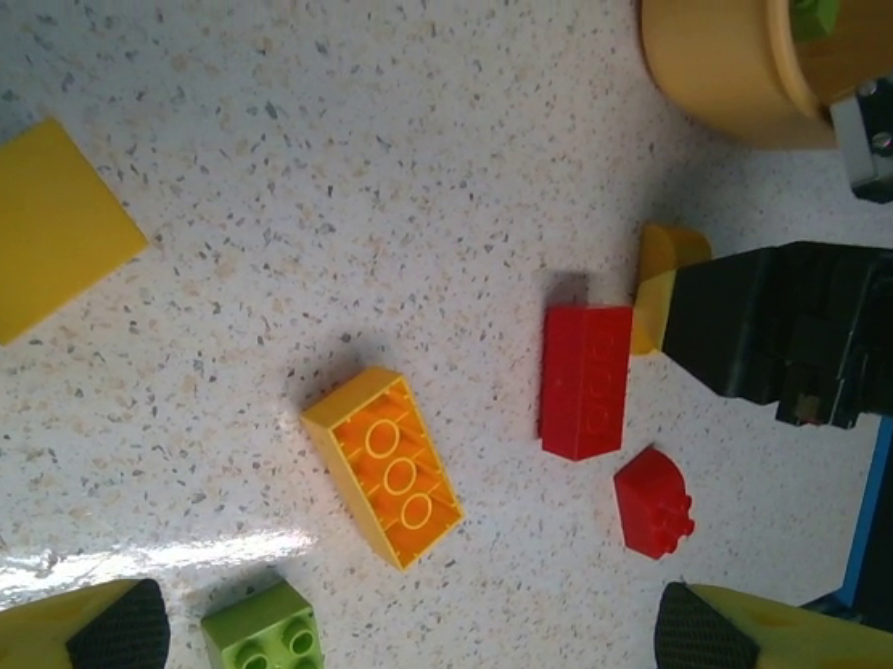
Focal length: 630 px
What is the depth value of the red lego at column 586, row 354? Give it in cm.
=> Somewhere near 25.5 centimeters.
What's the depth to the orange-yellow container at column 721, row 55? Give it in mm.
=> About 242 millimeters.
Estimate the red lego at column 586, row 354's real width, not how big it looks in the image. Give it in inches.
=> It measures about 1.4 inches.
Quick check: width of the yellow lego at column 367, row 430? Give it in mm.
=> Maybe 35 millimeters.
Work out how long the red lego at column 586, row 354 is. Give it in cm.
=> Approximately 6.3 centimeters.
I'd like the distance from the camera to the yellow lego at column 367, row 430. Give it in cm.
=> The camera is 19.9 centimeters from the yellow lego at column 367, row 430.
